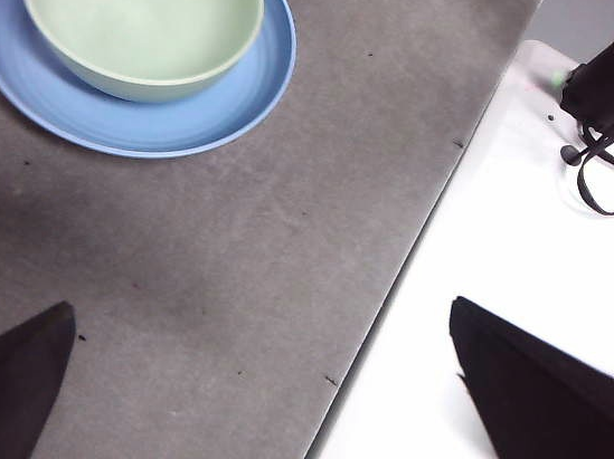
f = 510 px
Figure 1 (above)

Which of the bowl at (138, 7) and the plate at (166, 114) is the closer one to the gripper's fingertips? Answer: the plate
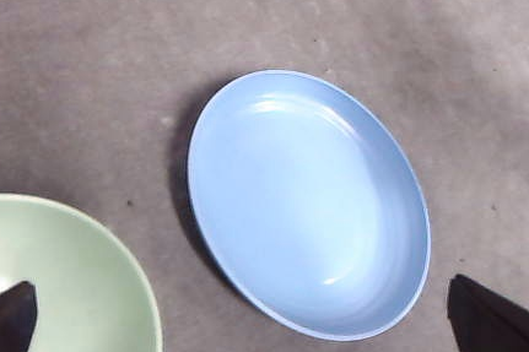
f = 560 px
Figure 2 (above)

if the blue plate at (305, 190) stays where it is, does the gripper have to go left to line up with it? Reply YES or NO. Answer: NO
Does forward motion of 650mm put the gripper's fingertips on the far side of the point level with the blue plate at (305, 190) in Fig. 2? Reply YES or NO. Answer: YES
